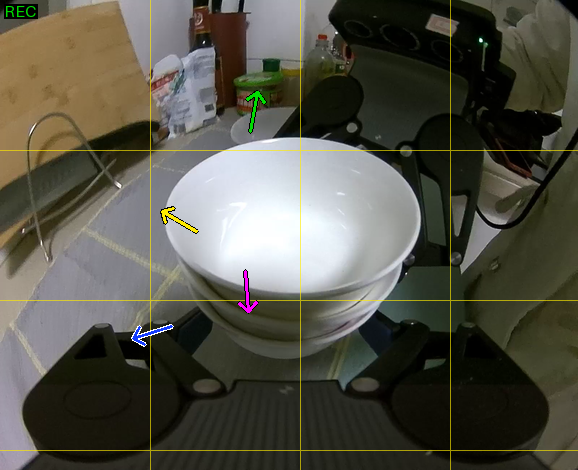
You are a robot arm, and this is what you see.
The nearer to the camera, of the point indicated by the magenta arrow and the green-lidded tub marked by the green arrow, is the point indicated by the magenta arrow.
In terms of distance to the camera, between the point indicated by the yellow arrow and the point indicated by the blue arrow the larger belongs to the point indicated by the yellow arrow.
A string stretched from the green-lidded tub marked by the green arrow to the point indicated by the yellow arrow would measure 0.312 m.
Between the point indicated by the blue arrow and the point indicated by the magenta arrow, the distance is 0.045 m.
